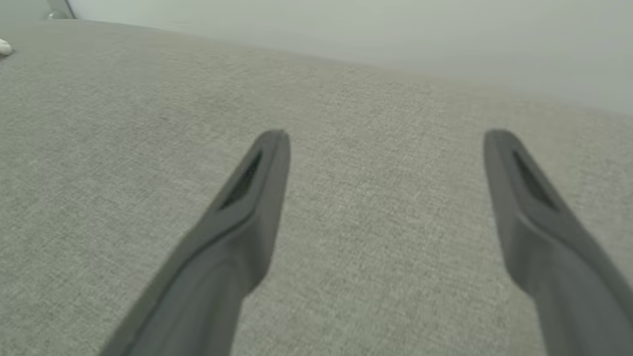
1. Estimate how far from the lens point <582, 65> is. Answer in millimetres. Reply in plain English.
Point <582, 65> has a depth from the camera of 441 mm.
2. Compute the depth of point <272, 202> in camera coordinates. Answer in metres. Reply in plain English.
In camera coordinates, point <272, 202> has a depth of 0.095 m.
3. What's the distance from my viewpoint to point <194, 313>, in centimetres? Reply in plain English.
The depth of point <194, 313> is 7.3 cm.
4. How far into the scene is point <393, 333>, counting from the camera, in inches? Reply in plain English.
Point <393, 333> appears at a camera distance of 7.3 in.
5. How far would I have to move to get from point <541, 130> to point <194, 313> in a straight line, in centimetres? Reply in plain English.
Straight-line distance, point <541, 130> to point <194, 313>: 25.7 cm.
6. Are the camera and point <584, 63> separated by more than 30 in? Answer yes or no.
No
